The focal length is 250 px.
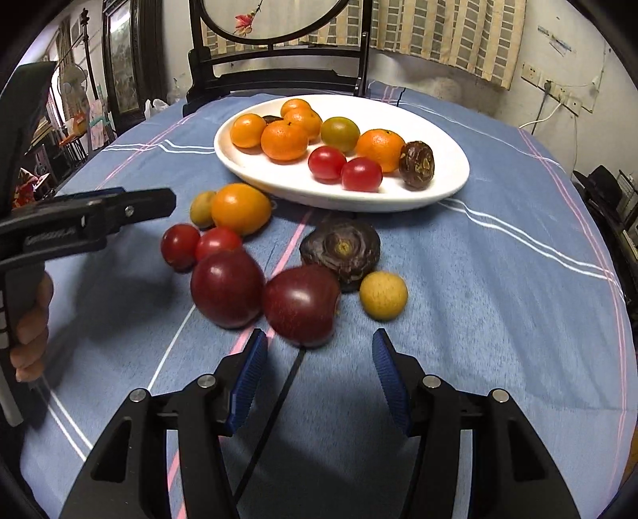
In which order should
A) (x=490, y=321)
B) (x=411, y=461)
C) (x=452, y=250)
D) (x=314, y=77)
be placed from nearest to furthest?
(x=411, y=461) → (x=490, y=321) → (x=452, y=250) → (x=314, y=77)

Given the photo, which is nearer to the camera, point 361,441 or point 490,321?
point 361,441

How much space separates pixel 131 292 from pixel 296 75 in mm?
427

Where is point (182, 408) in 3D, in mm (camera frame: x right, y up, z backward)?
(-43, -42, -58)

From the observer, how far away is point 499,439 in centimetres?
4.2

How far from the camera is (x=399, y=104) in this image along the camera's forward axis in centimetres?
37.4

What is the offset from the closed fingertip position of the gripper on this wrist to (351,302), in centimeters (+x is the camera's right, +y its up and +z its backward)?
(1.7, 1.9, -1.0)

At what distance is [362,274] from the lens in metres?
0.133

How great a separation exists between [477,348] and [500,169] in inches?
11.04

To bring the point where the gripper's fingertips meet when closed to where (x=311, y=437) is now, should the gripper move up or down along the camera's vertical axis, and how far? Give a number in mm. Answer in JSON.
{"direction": "down", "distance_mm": 41}

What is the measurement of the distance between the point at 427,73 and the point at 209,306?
3.676 ft

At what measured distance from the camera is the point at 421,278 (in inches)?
5.78

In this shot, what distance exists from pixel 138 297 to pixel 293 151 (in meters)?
0.172

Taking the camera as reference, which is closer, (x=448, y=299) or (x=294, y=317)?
(x=294, y=317)

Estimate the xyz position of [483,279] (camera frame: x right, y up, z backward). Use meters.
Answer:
(0.114, -0.005, -0.145)

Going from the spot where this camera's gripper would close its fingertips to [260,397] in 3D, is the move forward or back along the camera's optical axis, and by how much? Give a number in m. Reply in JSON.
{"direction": "back", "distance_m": 0.022}

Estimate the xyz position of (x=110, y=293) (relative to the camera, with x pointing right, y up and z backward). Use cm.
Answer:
(-16.1, -1.6, -13.6)

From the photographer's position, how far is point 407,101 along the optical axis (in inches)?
15.10

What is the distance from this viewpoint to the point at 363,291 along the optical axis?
0.413ft

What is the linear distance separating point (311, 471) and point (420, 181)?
0.697 ft

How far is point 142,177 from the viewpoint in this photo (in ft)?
0.738

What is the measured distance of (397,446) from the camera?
9.2 centimetres

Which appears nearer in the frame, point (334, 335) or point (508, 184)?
point (334, 335)

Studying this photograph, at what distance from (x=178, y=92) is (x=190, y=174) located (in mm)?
1527

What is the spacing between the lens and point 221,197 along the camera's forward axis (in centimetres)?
14.7

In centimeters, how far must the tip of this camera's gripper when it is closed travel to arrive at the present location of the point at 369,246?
5.7

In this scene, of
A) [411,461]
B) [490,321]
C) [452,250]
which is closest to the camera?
[411,461]
